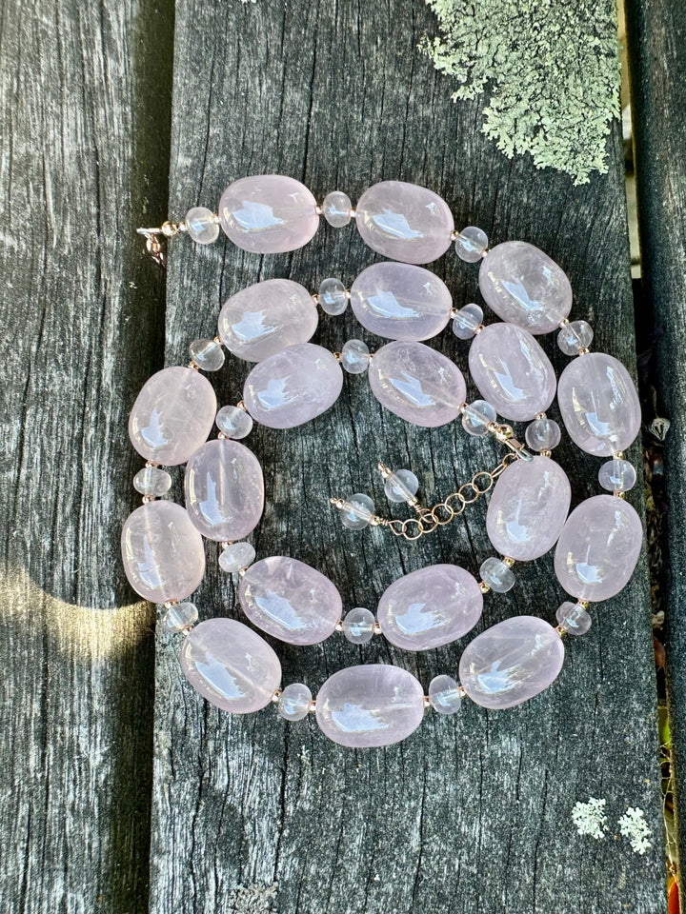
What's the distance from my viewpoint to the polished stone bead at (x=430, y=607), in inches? Somewhere near 8.7 inches.
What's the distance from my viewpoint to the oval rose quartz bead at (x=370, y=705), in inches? Somewhere near 8.6 inches.
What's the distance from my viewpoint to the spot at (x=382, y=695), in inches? Somewhere near 8.6 inches.
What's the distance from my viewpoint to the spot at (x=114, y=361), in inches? Somewhere near 9.4 inches.
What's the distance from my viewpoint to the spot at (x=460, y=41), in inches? Somewhere near 9.5 inches.
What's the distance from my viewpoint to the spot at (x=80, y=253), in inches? Somewhere near 9.5 inches.
